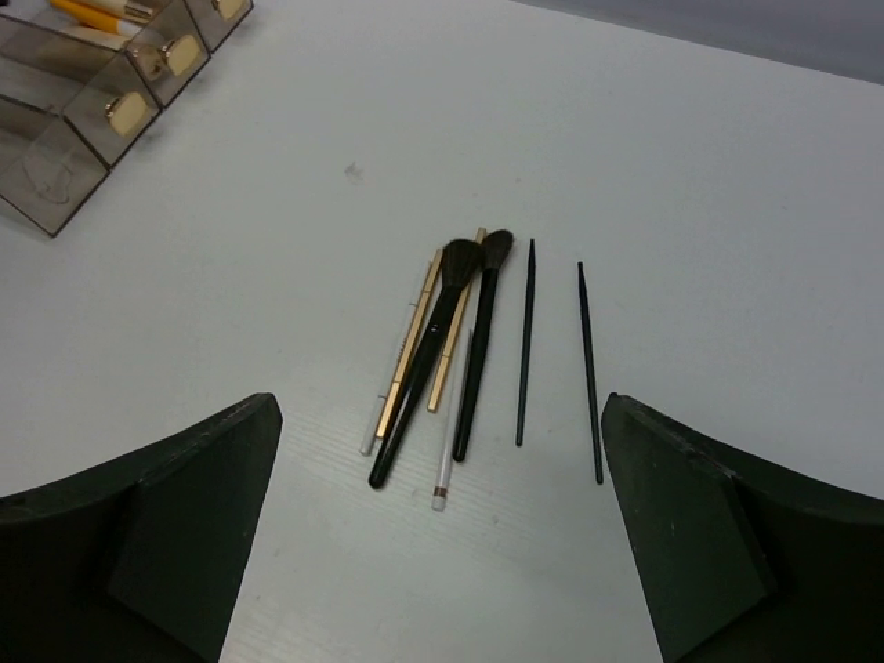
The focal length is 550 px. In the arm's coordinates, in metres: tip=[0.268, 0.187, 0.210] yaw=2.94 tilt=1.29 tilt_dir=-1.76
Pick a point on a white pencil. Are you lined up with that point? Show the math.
White pencil: at (456, 387)
Going straight down, the gripper lands at: (459, 506)
Error right in the picture ≈ -0.002 m
Error up in the picture ≈ 0.077 m
Picture right, in the arm's axes = (cos(yaw), sin(yaw)) = (cos(2.94), sin(2.94)) = (-0.980, 0.200)
Picture up, in the arm's axes = (-sin(yaw), cos(yaw)) = (-0.200, -0.980)
Move = error right × picture right + error up × picture up = -0.002 × (-0.980, 0.200) + 0.077 × (-0.200, -0.980) = (-0.013, -0.076) m
Goal = tip + move = (0.268, 0.187) + (-0.013, -0.076) = (0.255, 0.111) m
Distance to move = √((-0.013)² + (-0.076)²) = 0.077 m
Lined up (within 0.02 m)? 0.077 ≥ 0.02, so no
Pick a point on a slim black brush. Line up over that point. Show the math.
Slim black brush: at (582, 282)
Going straight down, the gripper lands at: (459, 506)
Error right in the picture ≈ 0.092 m
Error up in the picture ≈ 0.158 m
Picture right, in the arm's axes = (cos(yaw), sin(yaw)) = (cos(2.94), sin(2.94)) = (-0.980, 0.200)
Picture up, in the arm's axes = (-sin(yaw), cos(yaw)) = (-0.200, -0.980)
Move = error right × picture right + error up × picture up = 0.092 × (-0.980, 0.200) + 0.158 × (-0.200, -0.980) = (-0.122, -0.136) m
Goal = tip + move = (0.268, 0.187) + (-0.122, -0.136) = (0.146, 0.051) m
Distance to move = √((-0.122)² + (-0.136)²) = 0.183 m
Lined up before the move (within 0.02 m)? 0.183 ≥ 0.02, so no
